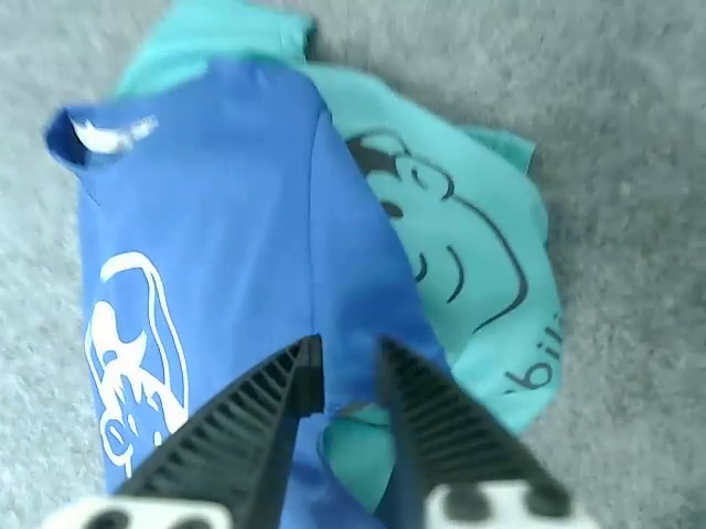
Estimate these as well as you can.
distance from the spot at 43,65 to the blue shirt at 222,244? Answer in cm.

22.5 cm

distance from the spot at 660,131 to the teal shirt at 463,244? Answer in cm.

12.1 cm

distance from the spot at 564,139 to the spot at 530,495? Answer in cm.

20.1 cm

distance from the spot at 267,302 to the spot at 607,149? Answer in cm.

17.4 cm

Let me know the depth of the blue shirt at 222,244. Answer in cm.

18.0 cm

